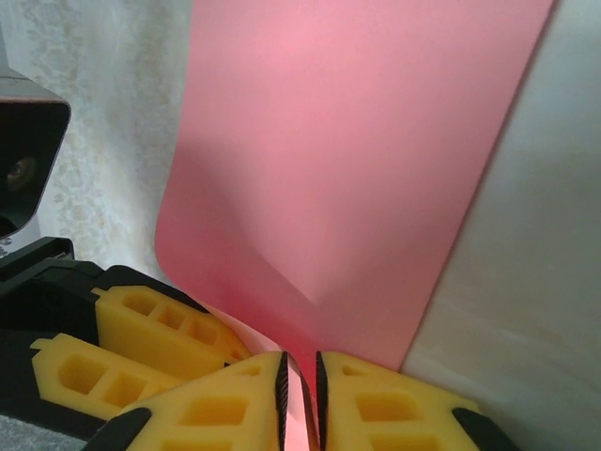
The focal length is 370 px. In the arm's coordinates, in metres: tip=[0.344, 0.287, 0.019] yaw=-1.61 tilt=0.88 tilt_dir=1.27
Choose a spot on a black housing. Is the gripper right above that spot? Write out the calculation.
Black housing: at (27, 149)
Going straight down, the gripper lands at: (326, 357)
Error right in the picture ≈ -0.057 m
Error up in the picture ≈ 0.054 m
Picture right, in the arm's axes = (cos(yaw), sin(yaw)) = (cos(-1.61), sin(-1.61)) = (-0.039, -0.999)
Picture up, in the arm's axes = (-sin(yaw), cos(yaw)) = (0.999, -0.039)
Move = error right * picture right + error up * picture up = -0.057 * (-0.039, -0.999) + 0.054 * (0.999, -0.039) = (0.056, 0.055) m
New position = tip + move = (0.344, 0.287) + (0.056, 0.055) = (0.400, 0.342) m
Length of the move = sqrt(0.056^2 + 0.055^2) = 0.078 m
Lined up (within 0.02 m)? 0.078 >= 0.02, so no
